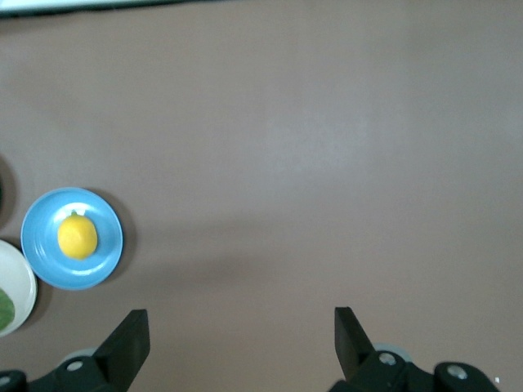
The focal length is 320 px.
With the camera held level facing south, which way from centre lies the blue plate at (64, 273), east or west? east
Is it false that the lemon at (77, 232) is bigger than the blue plate at (64, 273) in real life? yes
If someone assumed the blue plate at (64, 273) was exactly as large as the lemon at (77, 232), would they overestimate or underestimate the size of the blue plate at (64, 273)? underestimate
Which half, top or bottom, does the lemon at (77, 232) occupy after the frame is given a three-quarter turn clockwise? bottom
If this image were split down the middle into two tiles, which tile would lack the blue plate at (64, 273), left or right? right
